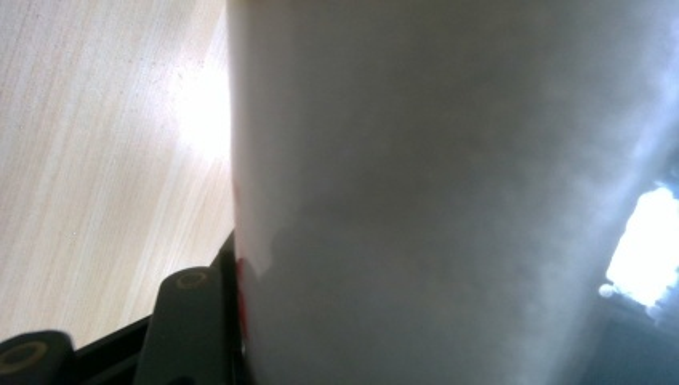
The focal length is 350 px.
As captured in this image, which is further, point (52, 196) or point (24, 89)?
point (52, 196)

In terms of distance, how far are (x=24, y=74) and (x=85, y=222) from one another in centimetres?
8.0

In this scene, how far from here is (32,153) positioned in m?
0.14

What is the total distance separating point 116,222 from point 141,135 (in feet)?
0.17

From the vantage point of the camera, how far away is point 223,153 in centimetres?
31.1

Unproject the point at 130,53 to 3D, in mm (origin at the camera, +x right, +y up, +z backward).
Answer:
(-104, 69, -172)

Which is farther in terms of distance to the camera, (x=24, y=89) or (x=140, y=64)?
(x=140, y=64)

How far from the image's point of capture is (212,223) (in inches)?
13.26

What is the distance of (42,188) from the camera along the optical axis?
15.0 cm

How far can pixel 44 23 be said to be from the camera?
5.08 inches

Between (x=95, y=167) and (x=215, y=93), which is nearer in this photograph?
(x=95, y=167)

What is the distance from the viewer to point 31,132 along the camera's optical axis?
13.8 cm

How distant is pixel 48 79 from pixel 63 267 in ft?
0.31

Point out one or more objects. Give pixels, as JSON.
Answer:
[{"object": "white bag", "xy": [441, 185]}]

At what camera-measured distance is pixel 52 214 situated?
15.9cm

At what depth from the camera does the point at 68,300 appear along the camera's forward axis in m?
0.19

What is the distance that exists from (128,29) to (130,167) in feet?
0.25

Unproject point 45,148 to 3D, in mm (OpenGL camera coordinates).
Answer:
(-124, 19, -146)
